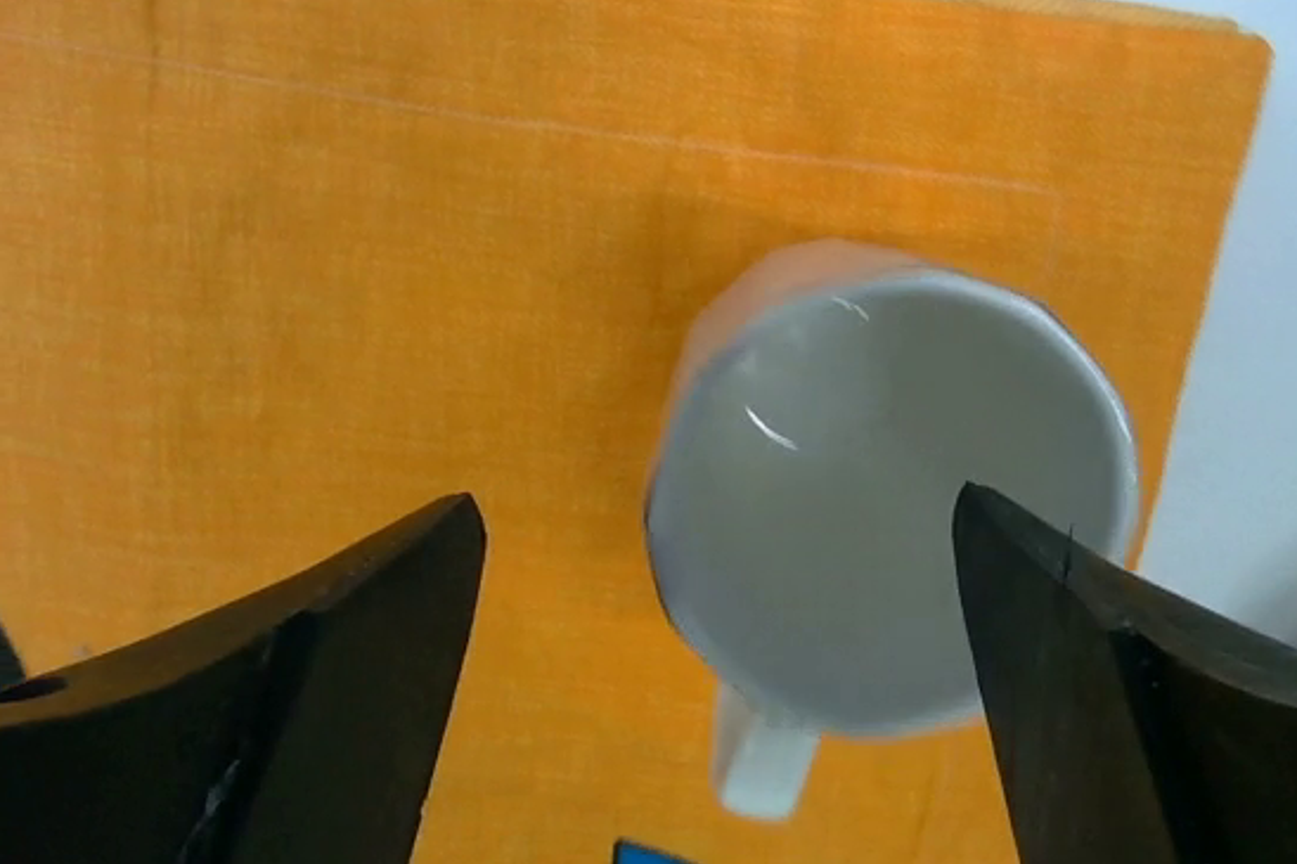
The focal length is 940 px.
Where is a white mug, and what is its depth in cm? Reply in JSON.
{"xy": [843, 595], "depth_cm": 17.5}
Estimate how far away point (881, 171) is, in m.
0.25
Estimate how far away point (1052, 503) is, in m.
0.17
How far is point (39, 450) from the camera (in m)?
0.25
